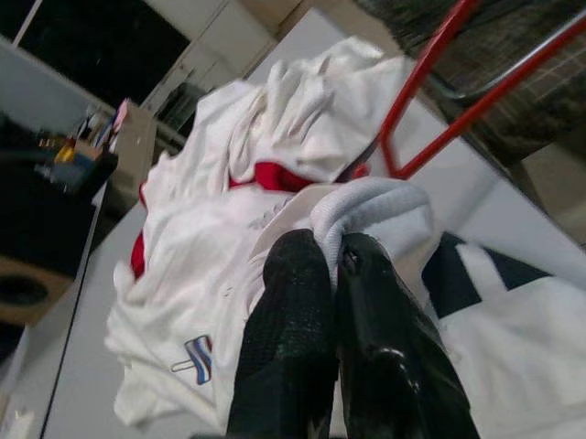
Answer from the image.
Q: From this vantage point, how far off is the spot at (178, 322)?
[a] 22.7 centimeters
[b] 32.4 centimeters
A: [b] 32.4 centimeters
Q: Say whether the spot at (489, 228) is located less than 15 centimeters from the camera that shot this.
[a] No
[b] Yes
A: [a] No
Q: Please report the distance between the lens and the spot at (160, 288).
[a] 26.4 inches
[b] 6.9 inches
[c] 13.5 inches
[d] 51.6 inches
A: [c] 13.5 inches
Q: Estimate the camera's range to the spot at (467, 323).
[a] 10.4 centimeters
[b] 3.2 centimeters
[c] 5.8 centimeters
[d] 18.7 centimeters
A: [d] 18.7 centimeters
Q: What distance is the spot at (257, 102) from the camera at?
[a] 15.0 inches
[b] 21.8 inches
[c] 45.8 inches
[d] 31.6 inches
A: [a] 15.0 inches
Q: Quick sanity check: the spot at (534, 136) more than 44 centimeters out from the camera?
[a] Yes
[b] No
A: [a] Yes
